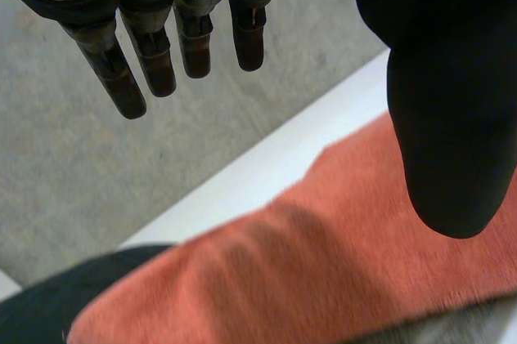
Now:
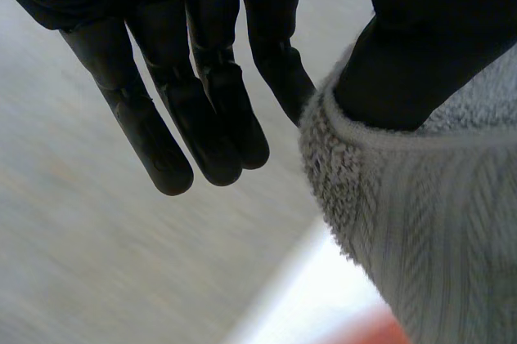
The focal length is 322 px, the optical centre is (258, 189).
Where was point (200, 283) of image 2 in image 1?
[128, 158]
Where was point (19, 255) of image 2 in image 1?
out of view
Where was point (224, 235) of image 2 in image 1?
[158, 124]
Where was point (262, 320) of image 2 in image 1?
[174, 204]
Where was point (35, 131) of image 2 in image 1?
out of view
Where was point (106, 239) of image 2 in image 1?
[50, 95]
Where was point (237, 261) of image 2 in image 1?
[165, 149]
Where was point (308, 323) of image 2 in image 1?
[206, 206]
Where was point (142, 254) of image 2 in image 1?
[81, 118]
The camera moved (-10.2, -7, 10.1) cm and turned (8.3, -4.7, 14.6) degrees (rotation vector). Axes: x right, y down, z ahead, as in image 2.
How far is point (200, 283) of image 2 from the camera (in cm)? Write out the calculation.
Same point in image 1: (128, 158)
Lens distortion: small
Corrected for the turn = (128, 158) rotated by (-8.3, 4.7, -14.6) degrees = (160, 234)
Disparity in y = 234 − 283 = -49 px
Pixels from centre = 234 − 189 = 45 px
Depth = (focal length × move down − pixels from centre × move ahead) ÷ disparity = (322 × (-7) − 45 × 10.1) ÷ (-49) = (-2254 − 454.5) ÷ (-49) = -2708.5 ÷ (-49) = 55.3 cm
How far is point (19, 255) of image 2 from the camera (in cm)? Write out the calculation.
Same point in image 1: out of view, so can't triangulate
Depth by eye ≈ 47.5 cm
